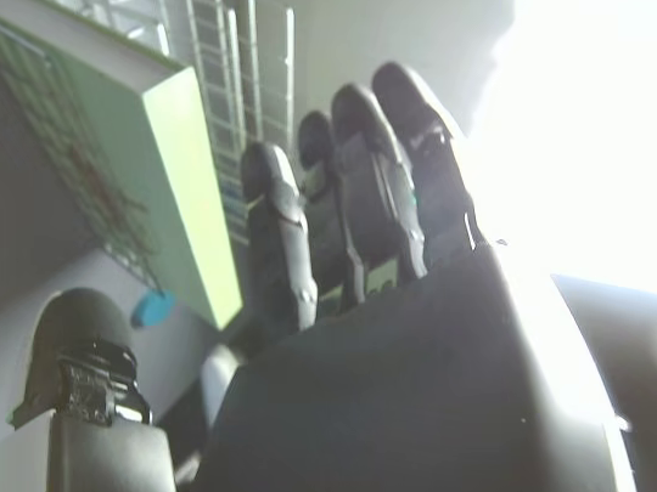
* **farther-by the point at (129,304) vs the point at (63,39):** 28.2 cm
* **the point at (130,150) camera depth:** 20.6 cm
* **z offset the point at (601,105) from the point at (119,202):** 8.3 cm
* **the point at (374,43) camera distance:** 37.9 cm
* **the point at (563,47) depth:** 33.0 cm
